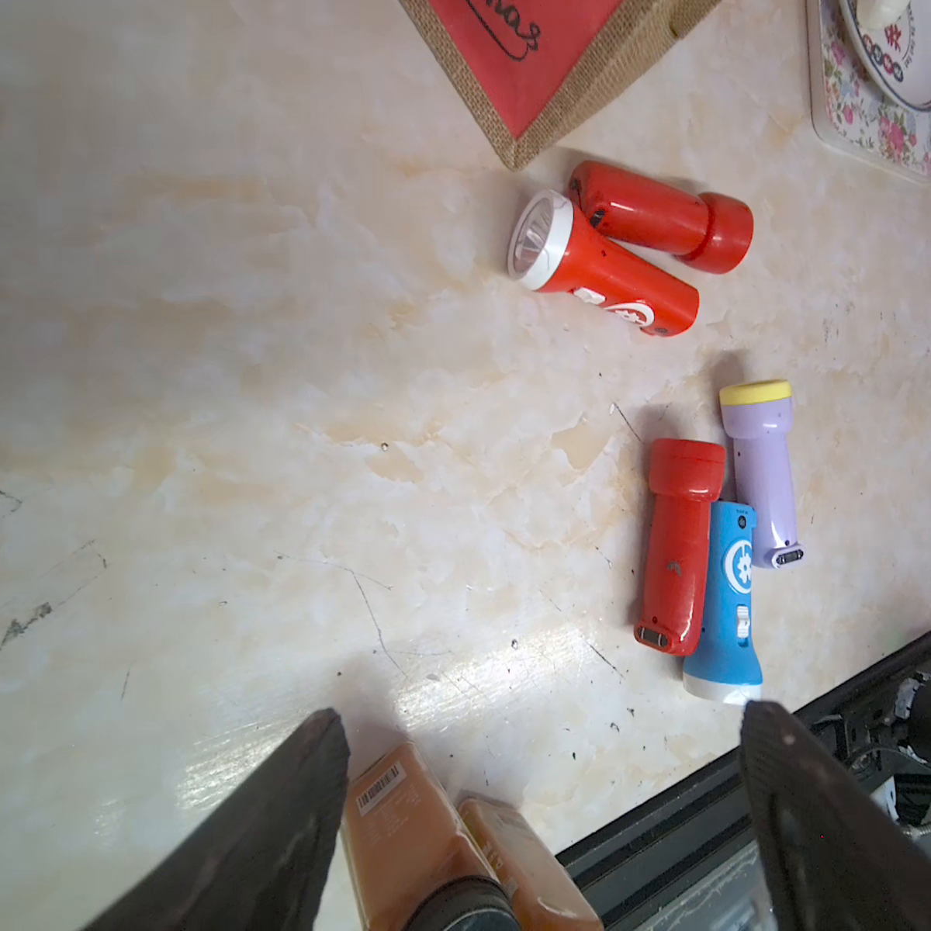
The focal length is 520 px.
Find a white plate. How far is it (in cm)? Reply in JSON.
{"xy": [908, 53], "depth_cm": 50.7}
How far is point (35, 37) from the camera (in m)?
0.200
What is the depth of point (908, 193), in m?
0.520
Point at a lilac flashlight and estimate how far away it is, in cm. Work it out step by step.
Position in the image: (753, 405)
Opposite edges: (754, 382), (772, 567)
Apparent span = √((772 − 754)² + (567 − 382)²) = 186 px
Real span ≈ 11.7 cm
Depth = focal length × real span ÷ apparent span = 520 × 11.7 ÷ 186 = 32.7 cm
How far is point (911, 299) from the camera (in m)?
0.515
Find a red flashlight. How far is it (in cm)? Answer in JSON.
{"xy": [686, 473], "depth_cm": 30.9}
